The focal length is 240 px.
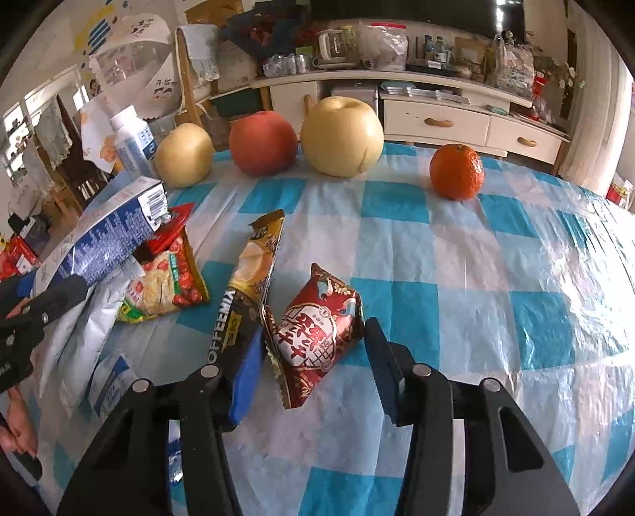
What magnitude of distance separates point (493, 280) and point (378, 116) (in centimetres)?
112.4

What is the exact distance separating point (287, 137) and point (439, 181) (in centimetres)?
15.5

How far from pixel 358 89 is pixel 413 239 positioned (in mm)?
1076

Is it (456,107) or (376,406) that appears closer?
(376,406)

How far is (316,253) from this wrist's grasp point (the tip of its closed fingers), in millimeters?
60

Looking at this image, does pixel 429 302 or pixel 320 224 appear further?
pixel 320 224

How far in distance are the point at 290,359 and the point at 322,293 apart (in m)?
0.036

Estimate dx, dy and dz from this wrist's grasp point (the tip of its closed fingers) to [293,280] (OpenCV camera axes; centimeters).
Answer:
(-1.8, -2.5, 2.9)

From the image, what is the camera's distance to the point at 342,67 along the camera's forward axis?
878 mm

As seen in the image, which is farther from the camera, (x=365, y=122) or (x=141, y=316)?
(x=365, y=122)

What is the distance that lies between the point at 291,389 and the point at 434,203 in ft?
0.595

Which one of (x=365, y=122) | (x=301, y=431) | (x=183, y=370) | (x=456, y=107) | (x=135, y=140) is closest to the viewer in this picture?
(x=301, y=431)

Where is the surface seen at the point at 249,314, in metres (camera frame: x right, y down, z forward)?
(-0.040, 0.030, 0.136)

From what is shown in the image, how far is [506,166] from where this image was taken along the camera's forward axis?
22.3 centimetres

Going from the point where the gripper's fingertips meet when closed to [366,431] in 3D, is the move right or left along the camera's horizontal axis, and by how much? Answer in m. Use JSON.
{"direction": "right", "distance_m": 0.021}

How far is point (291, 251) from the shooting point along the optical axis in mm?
175

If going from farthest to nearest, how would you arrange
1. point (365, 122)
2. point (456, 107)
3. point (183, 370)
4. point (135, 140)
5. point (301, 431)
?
point (456, 107), point (135, 140), point (365, 122), point (183, 370), point (301, 431)

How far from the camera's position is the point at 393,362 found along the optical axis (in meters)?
0.080

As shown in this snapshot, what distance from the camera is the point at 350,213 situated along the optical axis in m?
0.194

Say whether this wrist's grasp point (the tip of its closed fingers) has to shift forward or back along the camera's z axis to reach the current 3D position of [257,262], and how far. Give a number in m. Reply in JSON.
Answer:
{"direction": "forward", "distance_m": 0.027}

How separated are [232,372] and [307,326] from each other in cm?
4.2

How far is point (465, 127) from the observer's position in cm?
90.5

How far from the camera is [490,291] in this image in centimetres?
13.2

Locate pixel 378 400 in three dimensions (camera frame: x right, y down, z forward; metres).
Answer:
(0.029, 0.068, 0.105)

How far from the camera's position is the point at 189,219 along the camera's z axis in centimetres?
22.1

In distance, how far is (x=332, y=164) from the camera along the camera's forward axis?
21.1cm

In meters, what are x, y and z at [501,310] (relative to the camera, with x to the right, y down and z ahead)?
(0.116, 0.031, 0.122)
